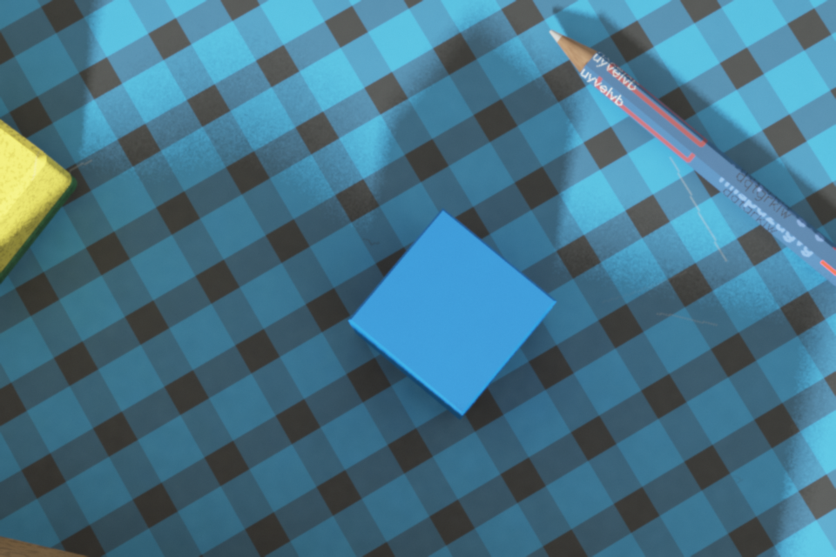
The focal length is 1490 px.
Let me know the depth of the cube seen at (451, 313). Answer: 399 millimetres
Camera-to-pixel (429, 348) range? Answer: 398 millimetres
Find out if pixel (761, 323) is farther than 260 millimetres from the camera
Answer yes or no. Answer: yes
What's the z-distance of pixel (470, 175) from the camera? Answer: 444 millimetres
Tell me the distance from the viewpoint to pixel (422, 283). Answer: 400 millimetres
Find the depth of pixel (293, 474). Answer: 434 millimetres
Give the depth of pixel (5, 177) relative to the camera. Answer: 406 millimetres
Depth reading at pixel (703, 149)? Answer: 436 millimetres
